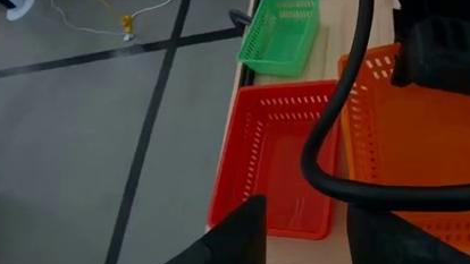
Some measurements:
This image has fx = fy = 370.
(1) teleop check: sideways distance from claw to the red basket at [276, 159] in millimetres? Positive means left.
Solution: 14
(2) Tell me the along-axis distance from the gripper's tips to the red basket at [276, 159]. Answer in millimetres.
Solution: 280
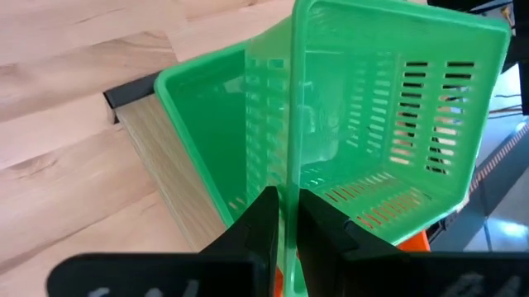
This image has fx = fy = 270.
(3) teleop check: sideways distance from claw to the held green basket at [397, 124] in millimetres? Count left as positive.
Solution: -98
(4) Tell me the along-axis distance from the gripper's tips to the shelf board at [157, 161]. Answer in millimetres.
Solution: 93
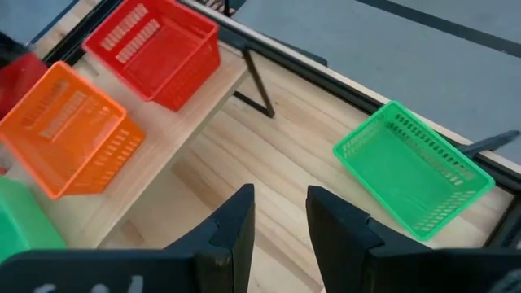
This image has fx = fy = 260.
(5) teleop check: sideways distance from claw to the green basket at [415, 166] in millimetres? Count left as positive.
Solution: -220
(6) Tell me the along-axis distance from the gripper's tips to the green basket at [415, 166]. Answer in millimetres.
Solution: 255
